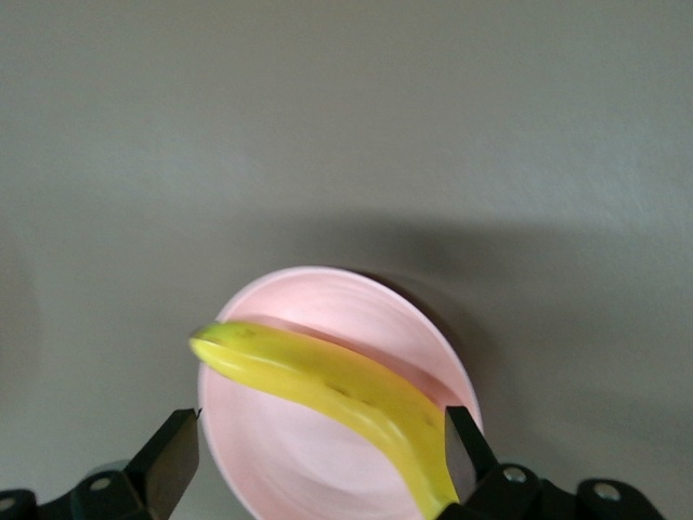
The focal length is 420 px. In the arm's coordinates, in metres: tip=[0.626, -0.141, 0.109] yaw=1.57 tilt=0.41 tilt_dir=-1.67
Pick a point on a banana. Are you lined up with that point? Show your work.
Banana: pixel (325, 380)
Spot straight below the gripper: (397, 344)
Gap right in the picture ~ -0.039 m
Gap up in the picture ~ -0.020 m
Picture right, in the arm's axes = (cos(yaw), sin(yaw)) = (cos(1.57), sin(1.57)) = (0.001, 1.000)
Picture up, in the arm's axes = (-sin(yaw), cos(yaw)) = (-1.000, 0.001)
Move = gap right * picture right + gap up * picture up = -0.039 * (0.001, 1.000) + (-0.020) * (-1.000, 0.001) = (0.020, -0.039) m
New position = tip + move = (0.626, -0.141) + (0.020, -0.039) = (0.646, -0.180) m
Length of the move = sqrt(0.020**2 + (-0.039)**2) = 0.044 m
Lined up (within 0.02 m)? 0.044 >= 0.02, so no
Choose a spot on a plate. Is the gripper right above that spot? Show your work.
Plate: pixel (325, 299)
Spot straight below the gripper: (397, 344)
Gap right in the picture ~ -0.049 m
Gap up in the picture ~ 0.026 m
Picture right, in the arm's axes = (cos(yaw), sin(yaw)) = (cos(1.57), sin(1.57)) = (0.001, 1.000)
Picture up, in the arm's axes = (-sin(yaw), cos(yaw)) = (-1.000, 0.001)
Move = gap right * picture right + gap up * picture up = -0.049 * (0.001, 1.000) + 0.026 * (-1.000, 0.001) = (-0.026, -0.049) m
New position = tip + move = (0.626, -0.141) + (-0.026, -0.049) = (0.600, -0.190) m
Length of the move = sqrt((-0.026)**2 + (-0.049)**2) = 0.055 m
Lined up (within 0.02 m)? 0.055 >= 0.02, so no
